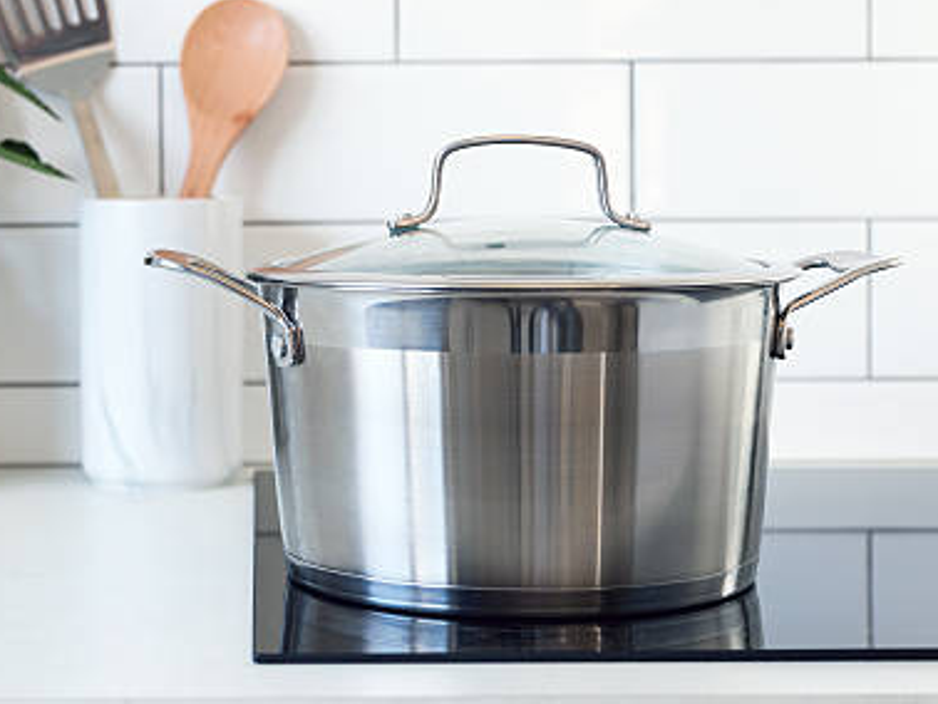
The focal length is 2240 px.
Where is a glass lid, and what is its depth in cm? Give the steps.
Location: (519, 251)
Opposite edges: (256, 271), (792, 266)
Size in pixels = sqrt((792 - 256)^2 + (271 - 266)^2) = 536 px
Actual size: about 25.4 cm
Distance = focal length * actual size / size in pixels = 2240 * 25.4 / 536 = 106.1 cm
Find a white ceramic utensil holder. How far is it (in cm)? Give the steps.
Location: (160, 345)
Opposite edges: (155, 199), (165, 484)
Size in pixels = sqrt((165 - 155)^2 + (484 - 199)^2) = 285 px
Actual size: about 16.7 cm
Distance = focal length * actual size / size in pixels = 2240 * 16.7 / 285 = 131.3 cm
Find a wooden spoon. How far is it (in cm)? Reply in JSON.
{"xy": [227, 80], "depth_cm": 135.5}
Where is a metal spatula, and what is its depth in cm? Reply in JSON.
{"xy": [53, 21], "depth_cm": 136.3}
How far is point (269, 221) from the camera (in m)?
1.385
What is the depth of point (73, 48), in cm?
136.3
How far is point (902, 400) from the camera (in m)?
1.385
